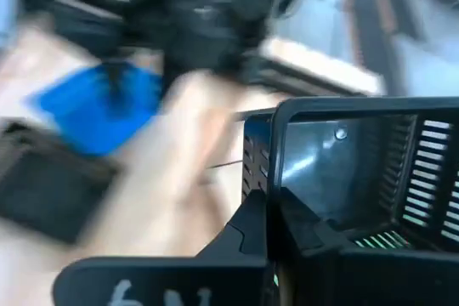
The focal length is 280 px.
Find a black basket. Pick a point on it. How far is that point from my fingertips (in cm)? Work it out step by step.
Where the fingertips would meet: at (260, 200), depth ≈ 10.9 cm
Black basket: at (37, 184), depth ≈ 36.2 cm
Ahead = object depth - fingertip depth = 36.2 - 10.9 = 25.3 cm
Right of the fingertips ≈ -27.2 cm
Down from the fingertips ≈ 2.1 cm
Total distance = sqrt(ahead^2 + right^2 + down^2) = sqrt(25.3^2 + (-27.2)^2 + 2.1^2) = 37.2 cm
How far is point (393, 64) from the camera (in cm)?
218.5
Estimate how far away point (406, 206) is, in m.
0.193
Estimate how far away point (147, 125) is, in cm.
46.4
